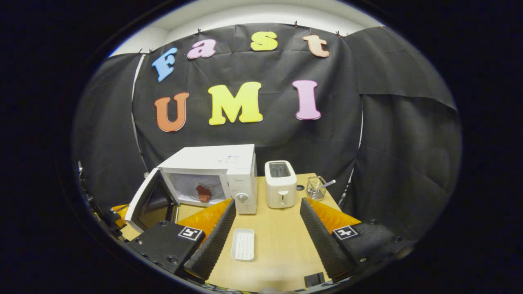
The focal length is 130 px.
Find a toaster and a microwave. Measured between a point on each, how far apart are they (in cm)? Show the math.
Toaster: at (280, 183), depth ~ 47.7 cm
Microwave: at (212, 163), depth ~ 46.3 cm
Gap across the image ~ 27.1 cm
Depth gap = 47.7 - 46.3 = 1.4 cm
Total distance = sqrt(gap across the image**2 + depth gap**2) = sqrt(27.1**2 + 1.4**2) = 27.1 cm
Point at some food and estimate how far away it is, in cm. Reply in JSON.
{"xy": [203, 192], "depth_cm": 54.8}
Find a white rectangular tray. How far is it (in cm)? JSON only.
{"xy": [243, 244], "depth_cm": 32.3}
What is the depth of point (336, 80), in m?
0.71
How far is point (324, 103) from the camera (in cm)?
77.0
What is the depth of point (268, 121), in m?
0.82
